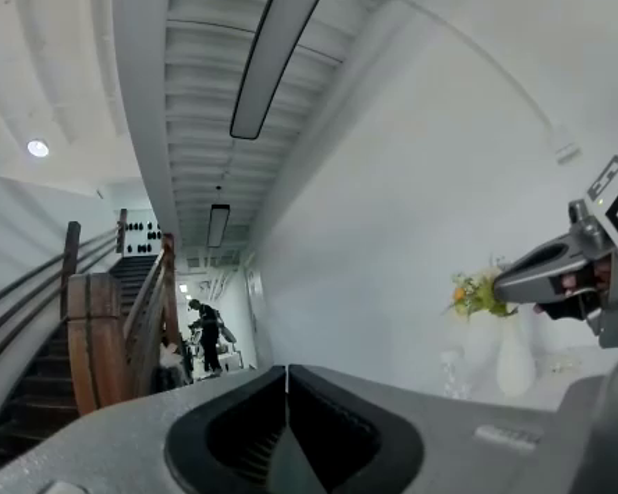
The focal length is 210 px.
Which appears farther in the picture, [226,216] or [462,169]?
[226,216]

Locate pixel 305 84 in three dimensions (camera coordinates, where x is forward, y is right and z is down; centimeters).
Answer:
(137.5, -0.7, -121.9)

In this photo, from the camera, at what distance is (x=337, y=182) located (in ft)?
4.629

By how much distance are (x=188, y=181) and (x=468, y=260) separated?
2443 mm

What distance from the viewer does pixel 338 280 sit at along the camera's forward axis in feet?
4.682

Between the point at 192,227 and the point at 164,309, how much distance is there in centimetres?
132.8

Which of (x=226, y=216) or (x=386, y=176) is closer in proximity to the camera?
(x=386, y=176)

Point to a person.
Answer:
(206, 326)

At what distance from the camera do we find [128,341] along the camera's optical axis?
30.16 inches

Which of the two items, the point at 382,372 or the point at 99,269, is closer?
the point at 382,372

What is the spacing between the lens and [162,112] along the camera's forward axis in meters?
1.161

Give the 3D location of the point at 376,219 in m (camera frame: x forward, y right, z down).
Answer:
(1.120, 0.364, -0.152)

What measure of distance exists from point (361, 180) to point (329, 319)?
1001mm

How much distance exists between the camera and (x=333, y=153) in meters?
1.429

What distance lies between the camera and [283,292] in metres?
2.301

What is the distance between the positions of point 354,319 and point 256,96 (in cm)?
145.9

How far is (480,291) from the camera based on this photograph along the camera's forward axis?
41.2 cm

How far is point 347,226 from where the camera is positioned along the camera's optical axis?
4.374 feet
